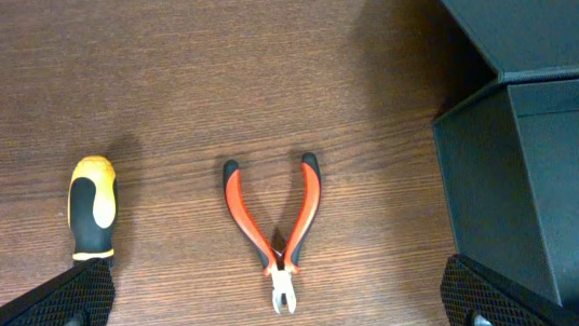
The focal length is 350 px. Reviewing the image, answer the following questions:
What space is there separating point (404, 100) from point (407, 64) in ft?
0.10

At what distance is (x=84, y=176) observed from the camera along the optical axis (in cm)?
21.9

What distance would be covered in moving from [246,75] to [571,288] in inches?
11.12

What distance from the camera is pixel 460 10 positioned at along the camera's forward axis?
22.7cm

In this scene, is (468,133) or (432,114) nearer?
(468,133)

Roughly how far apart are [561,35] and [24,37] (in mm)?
377

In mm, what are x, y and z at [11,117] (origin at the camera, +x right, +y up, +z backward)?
(-208, 34, -253)

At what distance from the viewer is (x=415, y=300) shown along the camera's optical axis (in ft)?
0.82

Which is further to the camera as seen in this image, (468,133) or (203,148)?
(203,148)

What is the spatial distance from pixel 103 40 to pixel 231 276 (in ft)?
0.68

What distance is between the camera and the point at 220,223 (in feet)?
0.82

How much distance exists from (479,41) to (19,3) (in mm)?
338

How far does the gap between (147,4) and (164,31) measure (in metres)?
0.03

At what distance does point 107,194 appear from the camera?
0.22 meters

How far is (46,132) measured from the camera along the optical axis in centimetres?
25.3

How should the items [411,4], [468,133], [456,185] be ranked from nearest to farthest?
[468,133], [456,185], [411,4]

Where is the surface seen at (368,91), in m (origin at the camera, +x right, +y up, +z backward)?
(0.061, 0.056, -0.272)

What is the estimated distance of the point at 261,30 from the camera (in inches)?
10.84

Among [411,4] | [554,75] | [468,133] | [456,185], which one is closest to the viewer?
[554,75]

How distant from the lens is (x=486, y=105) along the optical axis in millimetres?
211

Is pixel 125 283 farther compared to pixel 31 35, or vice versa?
pixel 31 35

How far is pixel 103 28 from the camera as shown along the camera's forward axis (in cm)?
26.8

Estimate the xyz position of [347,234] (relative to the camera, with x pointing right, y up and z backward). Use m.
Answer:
(0.041, -0.051, -0.254)
